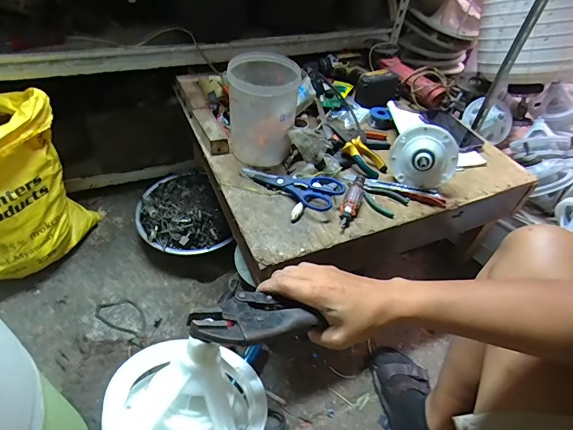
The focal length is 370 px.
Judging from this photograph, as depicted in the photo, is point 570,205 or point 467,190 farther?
point 570,205

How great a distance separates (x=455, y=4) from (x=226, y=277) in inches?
41.92

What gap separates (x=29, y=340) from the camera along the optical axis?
80.4 cm

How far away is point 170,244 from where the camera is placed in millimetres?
913

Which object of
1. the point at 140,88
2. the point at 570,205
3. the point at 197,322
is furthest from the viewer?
the point at 140,88

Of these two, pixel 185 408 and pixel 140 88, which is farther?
pixel 140 88

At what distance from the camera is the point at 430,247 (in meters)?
1.049

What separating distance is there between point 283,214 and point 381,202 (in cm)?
19.8

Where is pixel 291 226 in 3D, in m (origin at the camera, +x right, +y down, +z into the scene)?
(0.008, 0.020, 0.658)

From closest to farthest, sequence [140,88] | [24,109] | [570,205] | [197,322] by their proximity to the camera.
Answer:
[197,322], [24,109], [570,205], [140,88]

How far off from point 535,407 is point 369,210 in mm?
379

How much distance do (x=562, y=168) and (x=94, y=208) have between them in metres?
1.256

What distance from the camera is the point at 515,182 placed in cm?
78.7

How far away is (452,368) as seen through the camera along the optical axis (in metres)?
0.595

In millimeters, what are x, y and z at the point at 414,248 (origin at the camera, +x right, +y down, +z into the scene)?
(354, 93, 1029)

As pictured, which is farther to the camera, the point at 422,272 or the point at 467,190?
the point at 422,272

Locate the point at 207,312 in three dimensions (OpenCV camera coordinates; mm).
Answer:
(-70, 86, 328)

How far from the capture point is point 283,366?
80.6 centimetres

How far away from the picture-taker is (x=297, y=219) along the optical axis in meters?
0.661

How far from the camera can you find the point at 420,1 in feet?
3.939

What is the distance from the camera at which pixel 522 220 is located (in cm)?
89.9

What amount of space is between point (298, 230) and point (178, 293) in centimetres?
42.4

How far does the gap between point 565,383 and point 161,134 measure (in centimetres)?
103.6
